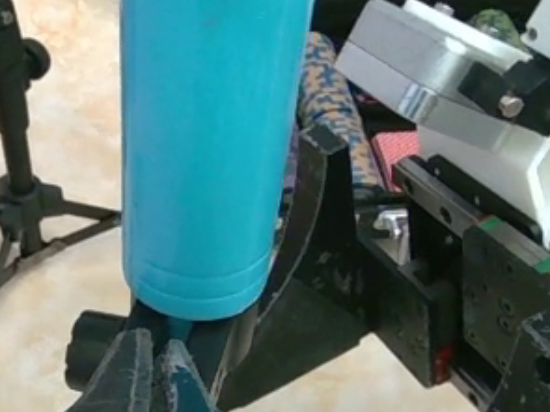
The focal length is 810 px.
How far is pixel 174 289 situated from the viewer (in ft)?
0.528

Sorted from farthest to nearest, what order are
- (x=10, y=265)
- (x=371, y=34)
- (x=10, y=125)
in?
1. (x=10, y=265)
2. (x=10, y=125)
3. (x=371, y=34)

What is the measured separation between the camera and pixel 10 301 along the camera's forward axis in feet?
1.573

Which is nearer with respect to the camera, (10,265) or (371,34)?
(371,34)

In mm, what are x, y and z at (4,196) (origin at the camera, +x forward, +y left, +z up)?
(450, 156, 6)

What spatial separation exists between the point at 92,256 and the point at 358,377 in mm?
182

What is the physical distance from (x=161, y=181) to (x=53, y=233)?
15.32 inches

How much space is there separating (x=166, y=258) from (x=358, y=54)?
0.353 ft

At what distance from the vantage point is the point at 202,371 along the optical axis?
16.9cm

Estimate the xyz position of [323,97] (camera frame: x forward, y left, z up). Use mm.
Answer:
(572, -31, 74)

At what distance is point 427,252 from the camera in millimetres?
304

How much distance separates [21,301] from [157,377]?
1.268 feet

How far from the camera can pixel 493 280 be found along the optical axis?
9.77 inches

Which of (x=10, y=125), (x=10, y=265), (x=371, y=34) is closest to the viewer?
(x=371, y=34)

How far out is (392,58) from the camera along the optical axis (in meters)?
0.232

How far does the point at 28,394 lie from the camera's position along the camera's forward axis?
1.440 ft

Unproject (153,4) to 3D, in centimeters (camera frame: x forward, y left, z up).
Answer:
(13.1, 2.0, 3.2)

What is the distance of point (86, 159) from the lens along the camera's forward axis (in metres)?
0.569

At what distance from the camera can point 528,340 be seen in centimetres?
21.7

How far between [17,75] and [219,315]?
265mm

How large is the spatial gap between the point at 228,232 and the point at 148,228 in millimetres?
16

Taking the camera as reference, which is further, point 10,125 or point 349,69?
point 10,125
